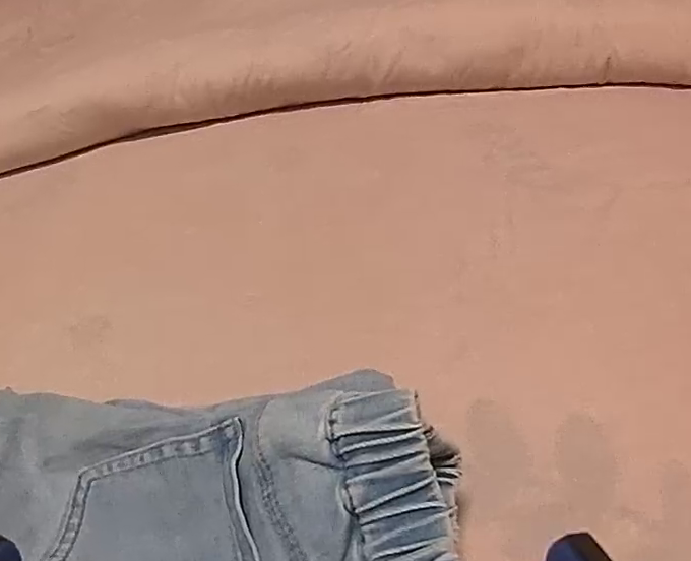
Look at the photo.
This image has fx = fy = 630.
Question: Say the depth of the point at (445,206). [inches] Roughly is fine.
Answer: 17

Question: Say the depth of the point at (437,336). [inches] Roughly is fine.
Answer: 13

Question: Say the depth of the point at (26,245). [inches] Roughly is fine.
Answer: 18

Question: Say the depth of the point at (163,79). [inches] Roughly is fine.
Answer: 22

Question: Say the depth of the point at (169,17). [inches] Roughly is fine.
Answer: 27

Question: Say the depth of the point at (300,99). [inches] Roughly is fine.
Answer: 22

